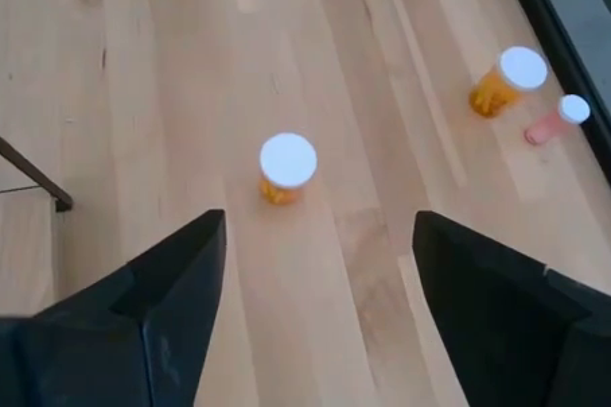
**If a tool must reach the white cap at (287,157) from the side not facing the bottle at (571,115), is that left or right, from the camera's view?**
left

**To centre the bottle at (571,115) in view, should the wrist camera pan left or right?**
right

